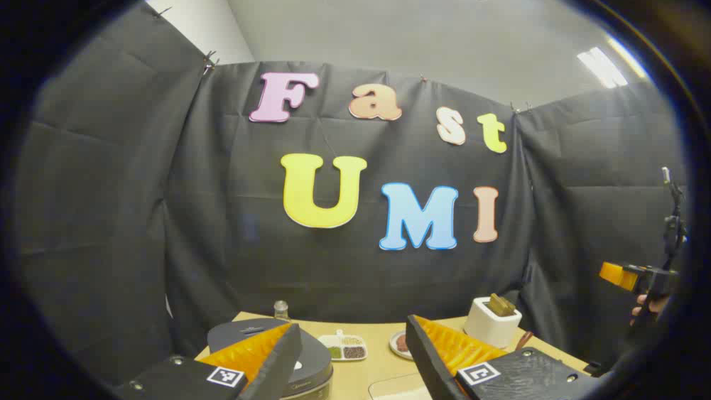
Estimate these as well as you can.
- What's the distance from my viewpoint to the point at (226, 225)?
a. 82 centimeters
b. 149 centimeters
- a
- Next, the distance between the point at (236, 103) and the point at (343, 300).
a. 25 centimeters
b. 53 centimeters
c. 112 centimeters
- c
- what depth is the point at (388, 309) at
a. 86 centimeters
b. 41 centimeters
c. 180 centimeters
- a
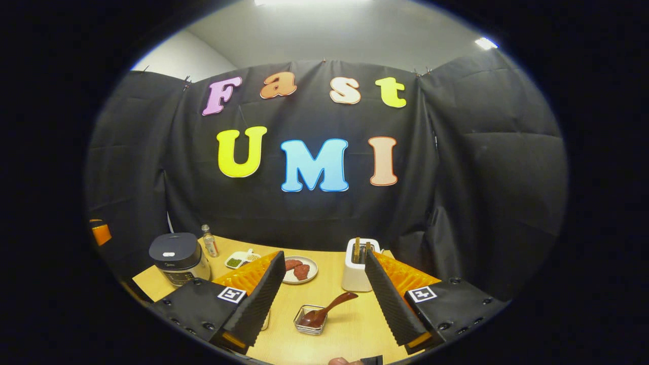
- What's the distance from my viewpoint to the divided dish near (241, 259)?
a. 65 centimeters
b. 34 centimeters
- a
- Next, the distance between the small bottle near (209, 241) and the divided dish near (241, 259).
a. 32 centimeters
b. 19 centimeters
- b
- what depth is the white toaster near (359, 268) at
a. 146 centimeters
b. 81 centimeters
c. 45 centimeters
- c
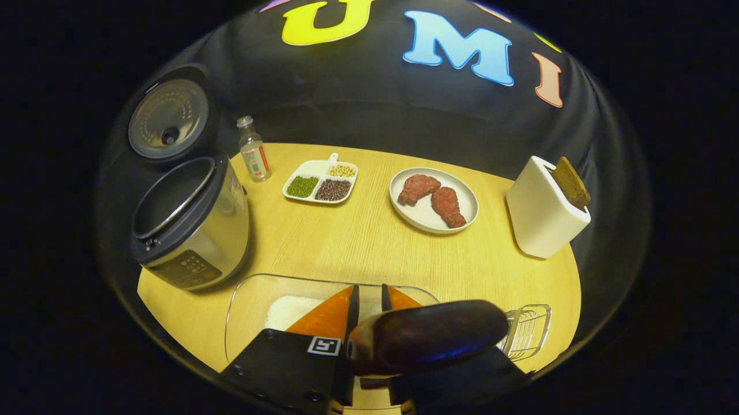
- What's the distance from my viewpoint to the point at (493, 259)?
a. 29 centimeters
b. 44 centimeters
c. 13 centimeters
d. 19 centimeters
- a
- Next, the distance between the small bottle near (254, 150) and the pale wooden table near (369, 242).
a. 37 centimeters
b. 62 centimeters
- a
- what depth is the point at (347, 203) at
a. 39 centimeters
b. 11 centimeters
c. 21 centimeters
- a
